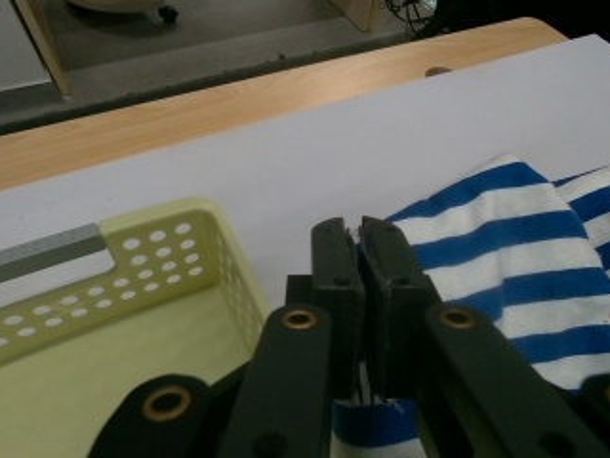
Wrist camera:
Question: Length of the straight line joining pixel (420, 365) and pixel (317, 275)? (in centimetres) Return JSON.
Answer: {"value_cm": 2.6}

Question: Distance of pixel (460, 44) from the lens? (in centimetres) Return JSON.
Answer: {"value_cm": 56.6}

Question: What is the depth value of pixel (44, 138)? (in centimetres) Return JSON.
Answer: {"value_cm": 40.6}

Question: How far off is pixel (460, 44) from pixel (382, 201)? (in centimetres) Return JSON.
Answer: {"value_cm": 33.9}

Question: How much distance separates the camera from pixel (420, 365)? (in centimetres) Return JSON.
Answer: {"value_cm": 7.6}

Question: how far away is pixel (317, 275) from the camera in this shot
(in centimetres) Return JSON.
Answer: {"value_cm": 8.4}

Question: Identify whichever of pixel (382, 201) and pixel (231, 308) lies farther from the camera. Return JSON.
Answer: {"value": "pixel (382, 201)"}

